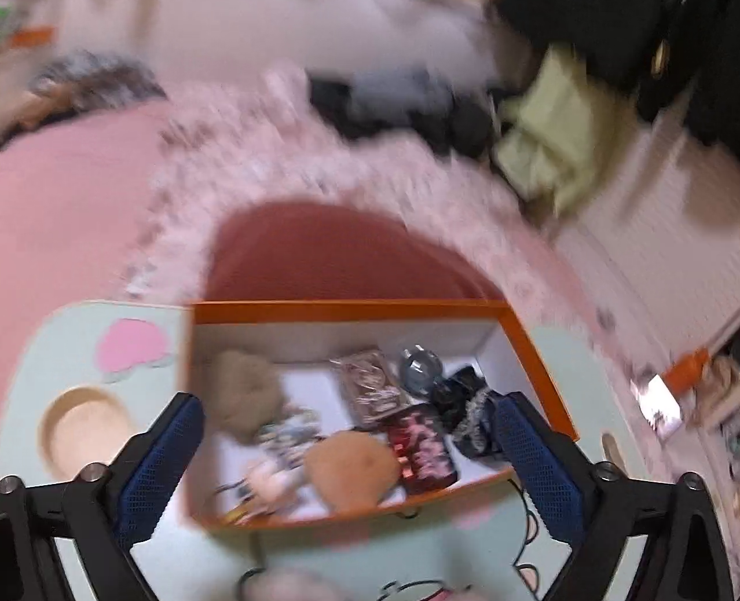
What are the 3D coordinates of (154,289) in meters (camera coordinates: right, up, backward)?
(-0.246, 0.012, -0.355)

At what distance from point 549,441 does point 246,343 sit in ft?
0.62

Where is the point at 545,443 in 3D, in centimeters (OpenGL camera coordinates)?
(4.5, -3.7, -7.9)

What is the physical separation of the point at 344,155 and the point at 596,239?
0.74 metres

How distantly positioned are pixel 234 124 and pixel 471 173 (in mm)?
674

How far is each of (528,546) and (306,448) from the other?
0.605 ft

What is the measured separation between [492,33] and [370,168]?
38.11 inches

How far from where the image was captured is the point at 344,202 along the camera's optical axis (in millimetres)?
540

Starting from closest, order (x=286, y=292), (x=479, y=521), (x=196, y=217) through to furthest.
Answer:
(x=479, y=521) < (x=286, y=292) < (x=196, y=217)

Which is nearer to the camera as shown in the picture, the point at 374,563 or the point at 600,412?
the point at 374,563

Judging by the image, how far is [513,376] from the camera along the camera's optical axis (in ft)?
0.85

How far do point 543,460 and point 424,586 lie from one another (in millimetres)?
167

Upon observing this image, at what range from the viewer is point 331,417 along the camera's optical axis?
0.24 metres

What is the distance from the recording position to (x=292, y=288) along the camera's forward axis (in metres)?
0.29

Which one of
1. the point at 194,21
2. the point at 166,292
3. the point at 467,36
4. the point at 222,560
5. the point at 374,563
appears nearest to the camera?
the point at 222,560

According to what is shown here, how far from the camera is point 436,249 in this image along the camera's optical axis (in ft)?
1.21

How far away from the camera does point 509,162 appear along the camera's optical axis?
3.243 feet

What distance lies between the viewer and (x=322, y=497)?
176 mm

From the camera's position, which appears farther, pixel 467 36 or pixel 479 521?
pixel 467 36

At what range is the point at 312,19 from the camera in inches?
35.40

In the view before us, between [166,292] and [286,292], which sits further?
[166,292]

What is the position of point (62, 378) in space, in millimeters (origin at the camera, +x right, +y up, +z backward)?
(-221, -59, -183)

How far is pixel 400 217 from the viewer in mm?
556
